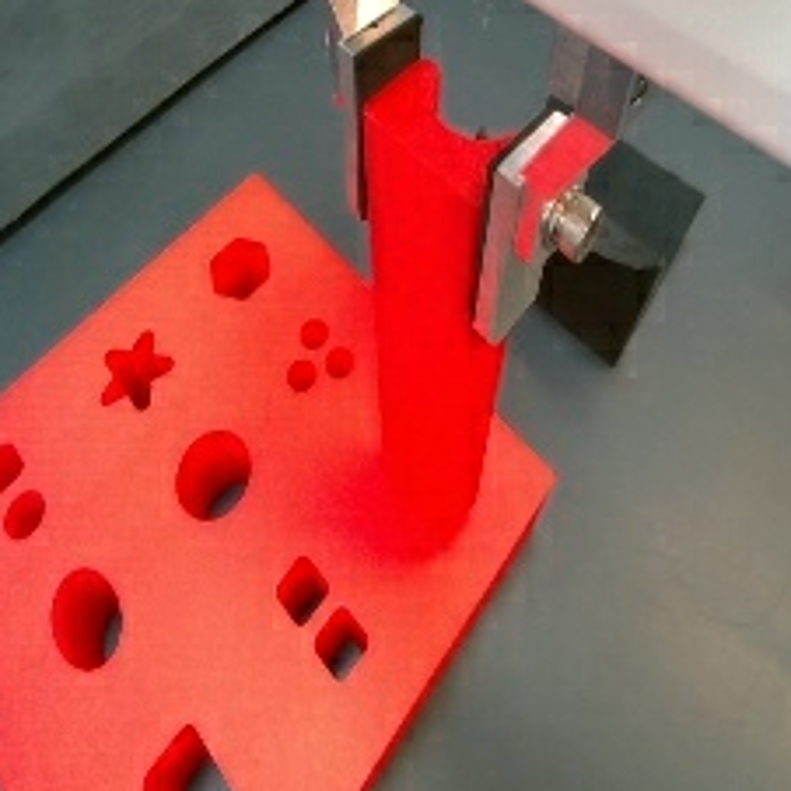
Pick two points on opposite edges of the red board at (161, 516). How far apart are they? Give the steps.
True size ≈ 22.5 cm
Endpoints: (26, 379), (389, 748)
Apparent size = √((389 - 26)² + (748 - 379)²) = 518 px
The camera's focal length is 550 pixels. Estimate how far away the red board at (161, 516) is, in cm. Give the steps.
Distance from the camera = focal length × true size / apparent size = 550 × 22.5 / 518 = 23.9 cm
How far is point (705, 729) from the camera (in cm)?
26.0
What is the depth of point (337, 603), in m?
0.236
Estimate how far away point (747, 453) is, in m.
0.319
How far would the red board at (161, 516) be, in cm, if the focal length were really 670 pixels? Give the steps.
Distance from the camera = focal length × true size / apparent size = 670 × 22.5 / 518 = 29.1 cm
